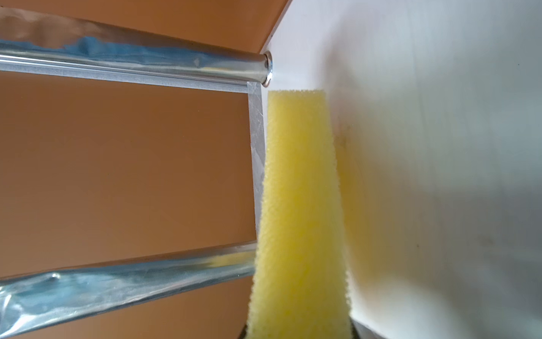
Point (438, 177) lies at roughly 8 cm from the camera.
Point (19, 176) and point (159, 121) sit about 23 cm from each other.
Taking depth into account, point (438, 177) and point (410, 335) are 6 cm apart.
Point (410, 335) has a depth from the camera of 10 cm.
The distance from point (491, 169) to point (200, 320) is 59 cm.
